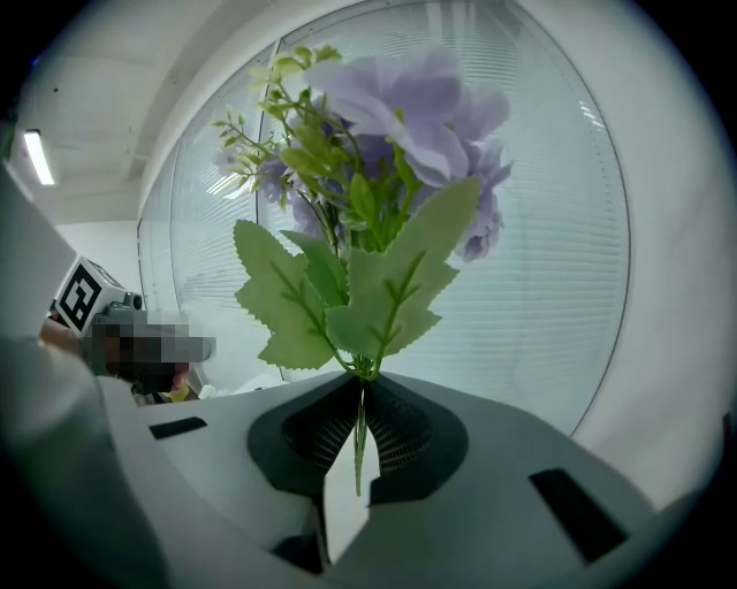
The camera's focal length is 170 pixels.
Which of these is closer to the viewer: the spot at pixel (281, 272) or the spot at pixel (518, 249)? spot at pixel (281, 272)
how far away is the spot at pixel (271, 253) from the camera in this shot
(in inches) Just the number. 3.1
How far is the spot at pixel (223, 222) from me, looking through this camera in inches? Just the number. 21.8
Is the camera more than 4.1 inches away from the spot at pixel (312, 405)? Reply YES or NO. NO
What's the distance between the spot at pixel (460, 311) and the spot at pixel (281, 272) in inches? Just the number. 15.0
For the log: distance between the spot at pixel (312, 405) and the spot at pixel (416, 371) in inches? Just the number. 16.3
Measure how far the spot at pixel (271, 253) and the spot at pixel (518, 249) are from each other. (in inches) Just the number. 17.2
